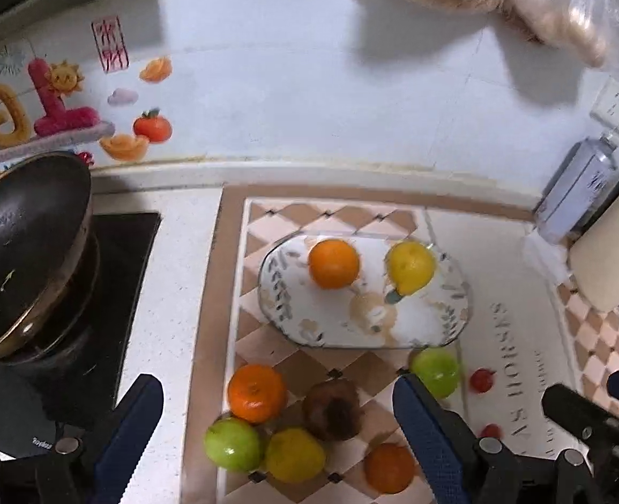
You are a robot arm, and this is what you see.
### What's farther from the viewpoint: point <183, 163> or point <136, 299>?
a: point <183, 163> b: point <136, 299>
a

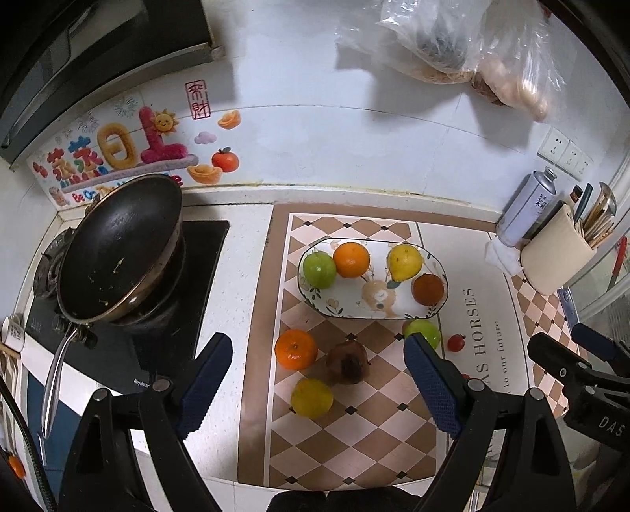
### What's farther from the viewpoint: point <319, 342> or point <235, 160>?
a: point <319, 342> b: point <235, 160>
b

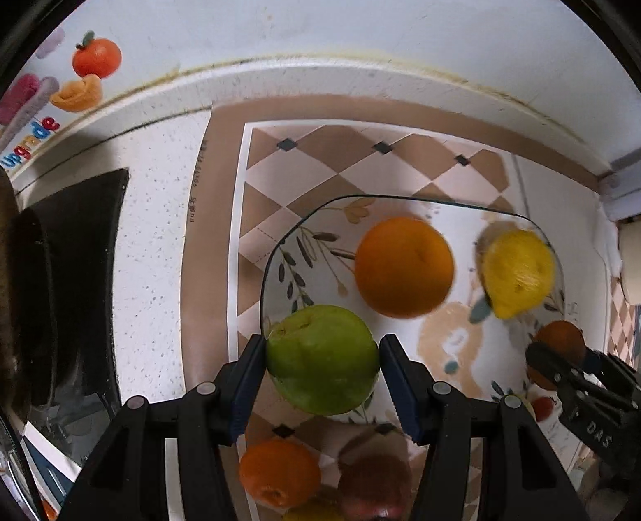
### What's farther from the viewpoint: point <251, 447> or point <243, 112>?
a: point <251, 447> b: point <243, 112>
b

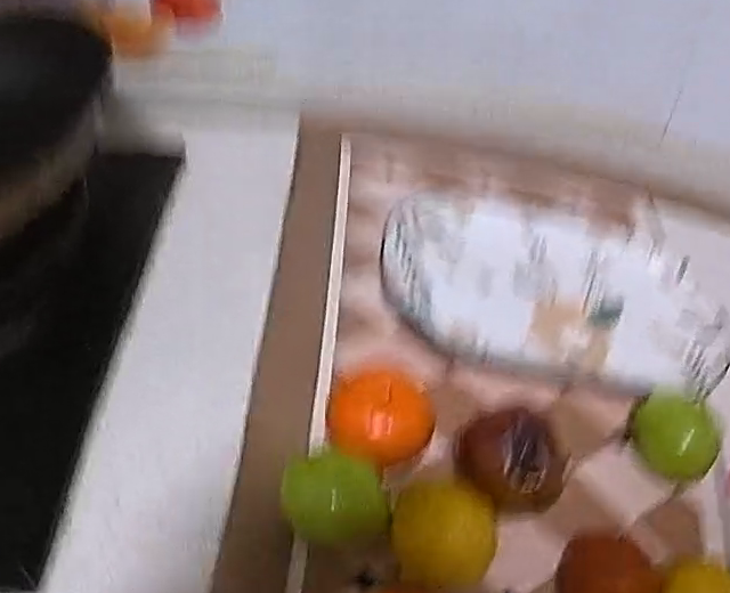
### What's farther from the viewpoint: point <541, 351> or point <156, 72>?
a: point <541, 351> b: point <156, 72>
b

